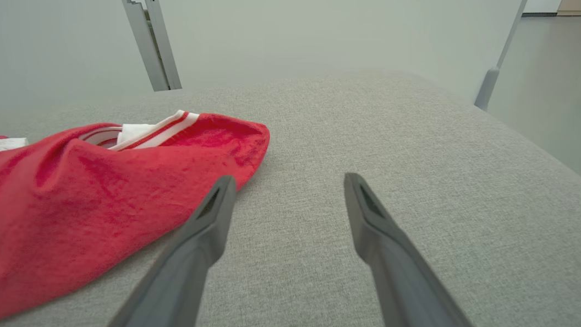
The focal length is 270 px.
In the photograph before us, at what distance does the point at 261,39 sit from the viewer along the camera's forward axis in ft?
2.284

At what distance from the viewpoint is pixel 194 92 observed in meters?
0.413

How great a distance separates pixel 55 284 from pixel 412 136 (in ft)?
1.121

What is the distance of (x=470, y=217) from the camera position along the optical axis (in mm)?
227

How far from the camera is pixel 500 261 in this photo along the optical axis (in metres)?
0.198

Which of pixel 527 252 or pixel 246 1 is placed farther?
pixel 246 1

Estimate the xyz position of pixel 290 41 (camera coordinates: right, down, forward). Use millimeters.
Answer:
(-1, -321, 713)

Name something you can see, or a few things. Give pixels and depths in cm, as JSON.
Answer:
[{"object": "garment", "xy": [65, 194], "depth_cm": 16.1}]

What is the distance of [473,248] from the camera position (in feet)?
0.672

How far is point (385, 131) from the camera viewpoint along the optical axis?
12.63 inches

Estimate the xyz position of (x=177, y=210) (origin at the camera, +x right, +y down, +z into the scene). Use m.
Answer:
(-0.081, 0.034, 0.193)

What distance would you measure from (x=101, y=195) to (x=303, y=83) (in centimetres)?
33.6

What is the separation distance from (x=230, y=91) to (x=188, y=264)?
37.5cm

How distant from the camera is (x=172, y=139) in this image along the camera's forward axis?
0.216 m

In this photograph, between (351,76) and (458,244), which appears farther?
(351,76)

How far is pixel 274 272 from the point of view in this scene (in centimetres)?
18.7

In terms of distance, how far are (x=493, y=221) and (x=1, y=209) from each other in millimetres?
351

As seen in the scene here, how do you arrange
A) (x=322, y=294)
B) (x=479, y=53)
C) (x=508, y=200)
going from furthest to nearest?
1. (x=479, y=53)
2. (x=508, y=200)
3. (x=322, y=294)
